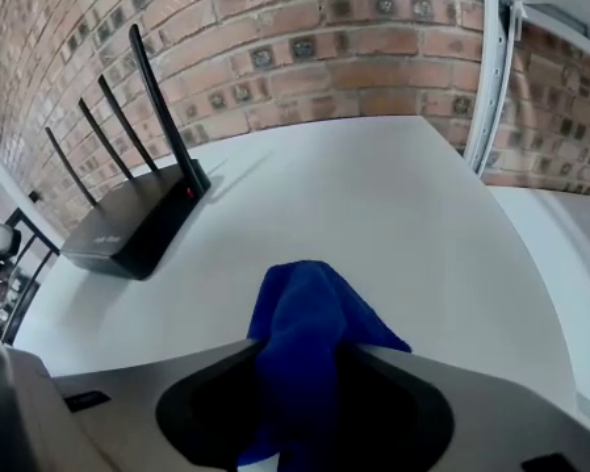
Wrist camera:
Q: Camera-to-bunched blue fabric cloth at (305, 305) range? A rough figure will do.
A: Its depth is about 10 cm.
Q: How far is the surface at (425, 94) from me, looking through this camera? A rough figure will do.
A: That's 30 cm.
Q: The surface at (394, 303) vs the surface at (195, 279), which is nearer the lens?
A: Should be the surface at (394, 303).
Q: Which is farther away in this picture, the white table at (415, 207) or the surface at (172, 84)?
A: The surface at (172, 84) sits farther back.
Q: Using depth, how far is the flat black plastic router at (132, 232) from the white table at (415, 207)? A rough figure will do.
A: ~29 cm
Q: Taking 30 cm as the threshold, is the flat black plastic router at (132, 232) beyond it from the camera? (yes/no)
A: no
